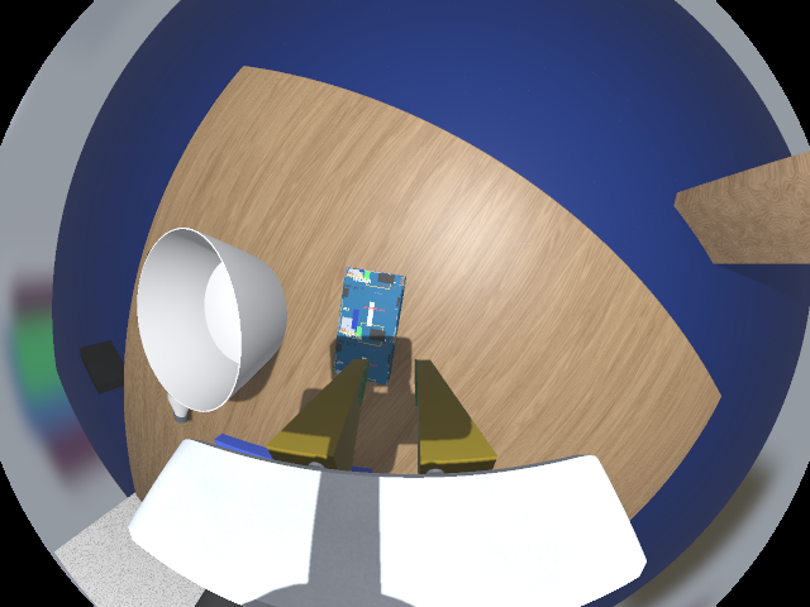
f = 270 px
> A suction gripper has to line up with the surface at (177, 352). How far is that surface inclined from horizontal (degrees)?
Around 80 deg.
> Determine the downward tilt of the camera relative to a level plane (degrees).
Around 82 deg.
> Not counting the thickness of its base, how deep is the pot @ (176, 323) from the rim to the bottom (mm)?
Around 114 millimeters.
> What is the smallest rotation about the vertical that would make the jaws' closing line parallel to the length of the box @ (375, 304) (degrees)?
Around 81 deg.
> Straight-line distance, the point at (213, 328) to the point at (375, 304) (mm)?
Around 263 millimeters.
